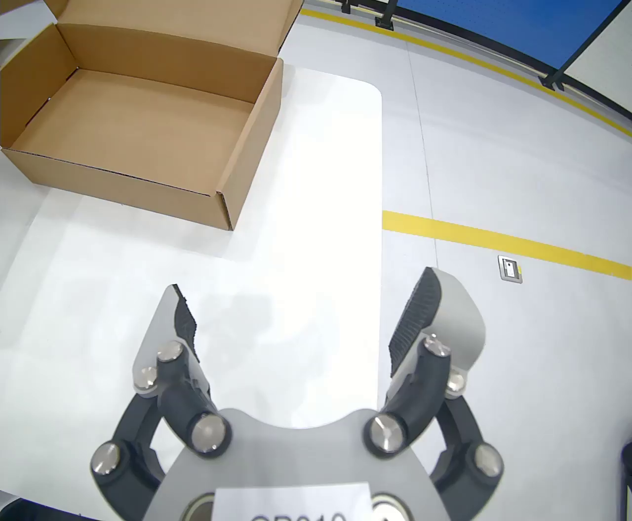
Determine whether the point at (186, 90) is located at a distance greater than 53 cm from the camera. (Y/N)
N.

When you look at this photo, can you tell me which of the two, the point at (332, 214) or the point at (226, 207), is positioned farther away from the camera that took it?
The point at (332, 214).

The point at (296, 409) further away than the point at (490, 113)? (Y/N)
N.

